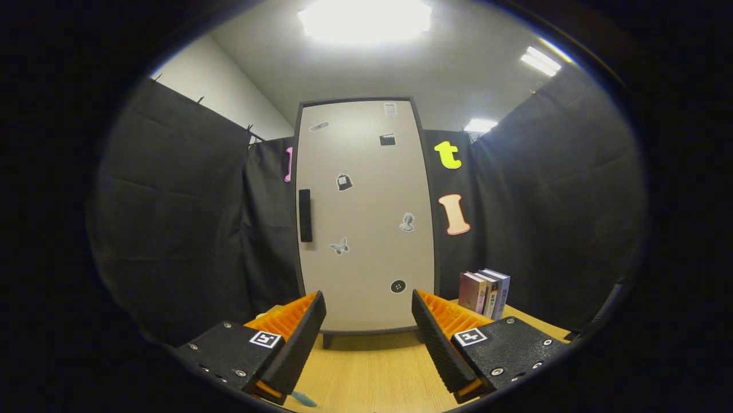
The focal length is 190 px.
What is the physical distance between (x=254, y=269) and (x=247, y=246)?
0.170 m

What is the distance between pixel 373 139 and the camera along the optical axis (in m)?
0.423

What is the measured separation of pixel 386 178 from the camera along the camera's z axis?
1.349ft

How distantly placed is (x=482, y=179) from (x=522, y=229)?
46.2cm

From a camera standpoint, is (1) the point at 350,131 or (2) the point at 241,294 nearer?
(1) the point at 350,131

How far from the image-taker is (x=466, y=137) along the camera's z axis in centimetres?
107.9

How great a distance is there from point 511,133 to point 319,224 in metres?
1.075

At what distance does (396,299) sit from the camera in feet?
1.264

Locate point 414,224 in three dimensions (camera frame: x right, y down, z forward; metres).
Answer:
(0.096, 0.026, 0.398)

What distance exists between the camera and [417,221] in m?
0.399

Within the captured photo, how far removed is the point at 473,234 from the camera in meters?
1.005

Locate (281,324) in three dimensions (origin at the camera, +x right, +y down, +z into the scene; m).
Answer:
(-0.052, 0.074, 0.083)

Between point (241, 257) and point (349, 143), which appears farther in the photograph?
point (241, 257)

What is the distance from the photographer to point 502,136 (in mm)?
793

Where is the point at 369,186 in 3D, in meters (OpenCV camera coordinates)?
(-0.002, -0.070, 0.408)

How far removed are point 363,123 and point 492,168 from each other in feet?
2.939

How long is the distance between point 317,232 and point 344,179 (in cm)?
14.8

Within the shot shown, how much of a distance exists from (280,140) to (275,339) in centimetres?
134.5

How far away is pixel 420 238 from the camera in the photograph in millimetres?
395

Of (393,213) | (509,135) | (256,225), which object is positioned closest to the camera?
(393,213)

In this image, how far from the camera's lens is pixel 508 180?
0.795 meters

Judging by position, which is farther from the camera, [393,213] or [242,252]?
[242,252]

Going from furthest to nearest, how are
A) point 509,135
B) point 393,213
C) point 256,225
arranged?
1. point 256,225
2. point 509,135
3. point 393,213
